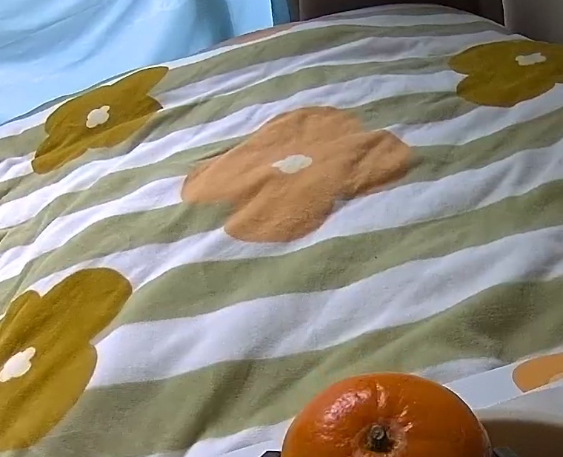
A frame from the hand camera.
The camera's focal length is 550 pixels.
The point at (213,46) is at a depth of 110.4 centimeters.
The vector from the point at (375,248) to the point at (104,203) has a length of 39.8 centimeters.
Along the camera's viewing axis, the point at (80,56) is 130.9 centimeters out.
